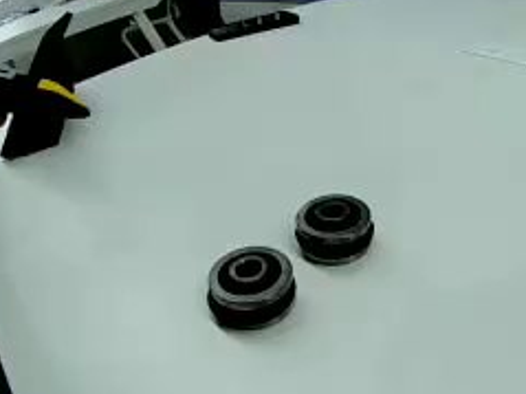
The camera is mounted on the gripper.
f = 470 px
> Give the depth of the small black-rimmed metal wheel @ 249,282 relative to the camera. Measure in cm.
It's roughly 21.5 centimetres from the lens.
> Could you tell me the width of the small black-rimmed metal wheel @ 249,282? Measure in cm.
That'd be about 4.0 centimetres.
